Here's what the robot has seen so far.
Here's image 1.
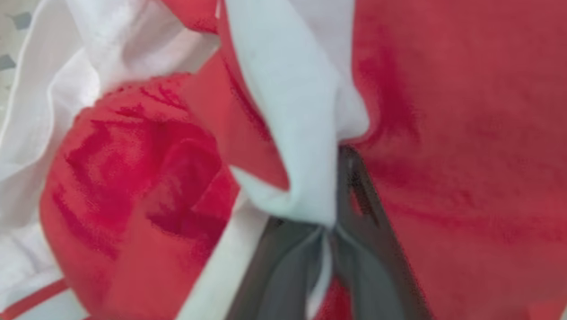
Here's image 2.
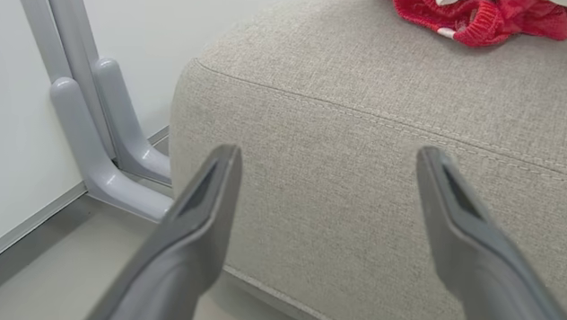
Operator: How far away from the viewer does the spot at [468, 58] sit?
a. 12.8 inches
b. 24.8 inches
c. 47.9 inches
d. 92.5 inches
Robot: a
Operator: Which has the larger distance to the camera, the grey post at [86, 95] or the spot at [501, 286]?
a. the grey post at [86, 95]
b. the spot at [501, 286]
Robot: a
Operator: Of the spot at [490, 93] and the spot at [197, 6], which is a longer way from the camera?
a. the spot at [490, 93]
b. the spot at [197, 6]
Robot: b
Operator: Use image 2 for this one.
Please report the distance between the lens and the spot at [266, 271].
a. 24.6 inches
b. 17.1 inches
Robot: b
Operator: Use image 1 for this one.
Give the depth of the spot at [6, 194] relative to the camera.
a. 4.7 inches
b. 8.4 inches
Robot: a
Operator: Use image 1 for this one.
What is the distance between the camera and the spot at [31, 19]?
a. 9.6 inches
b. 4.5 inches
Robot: b
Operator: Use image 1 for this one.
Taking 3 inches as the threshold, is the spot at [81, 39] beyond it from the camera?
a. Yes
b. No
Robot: a
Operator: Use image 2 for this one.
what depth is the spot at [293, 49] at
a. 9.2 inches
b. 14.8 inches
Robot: b
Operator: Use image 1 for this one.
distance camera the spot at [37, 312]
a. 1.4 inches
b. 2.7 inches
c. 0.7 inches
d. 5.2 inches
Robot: d
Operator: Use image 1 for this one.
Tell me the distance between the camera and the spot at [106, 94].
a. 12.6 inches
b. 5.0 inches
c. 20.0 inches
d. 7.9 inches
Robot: b
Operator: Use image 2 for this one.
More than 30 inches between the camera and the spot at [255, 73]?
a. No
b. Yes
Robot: a
